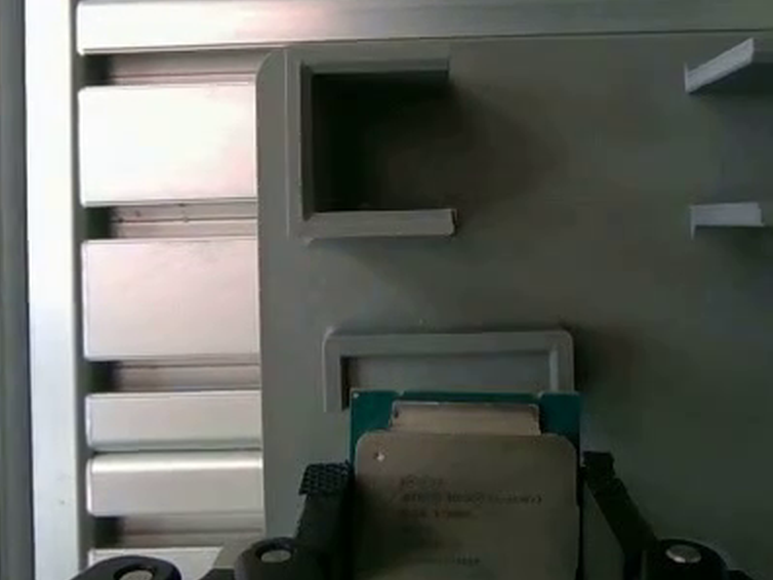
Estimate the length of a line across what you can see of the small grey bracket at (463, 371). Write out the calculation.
Physical size ≈ 5.8 cm
Opposite edges: (325, 371), (572, 371)
Size in pixels = 572 - 325 = 247 px
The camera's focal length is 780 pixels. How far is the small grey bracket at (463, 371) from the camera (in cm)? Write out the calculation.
Depth = focal length × physical size / size in pixels = 780 × 5.8 / 247 = 18.3 cm
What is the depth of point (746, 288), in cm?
19.2
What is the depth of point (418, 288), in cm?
19.3
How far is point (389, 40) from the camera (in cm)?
20.2
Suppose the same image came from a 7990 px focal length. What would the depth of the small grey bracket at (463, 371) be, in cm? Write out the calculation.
Depth = focal length × physical size / size in pixels = 7990 × 5.8 / 247 = 187.6 cm
